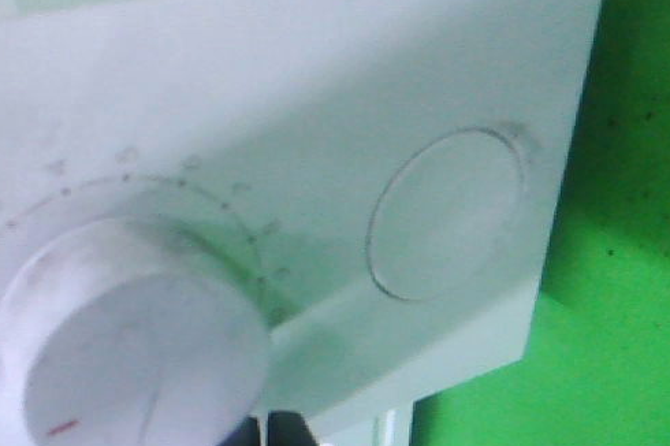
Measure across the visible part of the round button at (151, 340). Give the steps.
Actual size ≈ 3.3 cm
Endpoints: (18, 394), (249, 301)
Size in pixels = √((249 − 18)² + (394 − 301)²) = 249 px
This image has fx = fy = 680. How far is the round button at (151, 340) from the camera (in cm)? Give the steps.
Depth = focal length × actual size / size in pixels = 680 × 3.3 / 249 = 9.0 cm
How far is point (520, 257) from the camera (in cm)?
13.5
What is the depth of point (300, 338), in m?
0.12
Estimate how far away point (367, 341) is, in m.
0.13
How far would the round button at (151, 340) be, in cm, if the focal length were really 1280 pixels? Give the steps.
Depth = focal length × actual size / size in pixels = 1280 × 3.3 / 249 = 17.0 cm
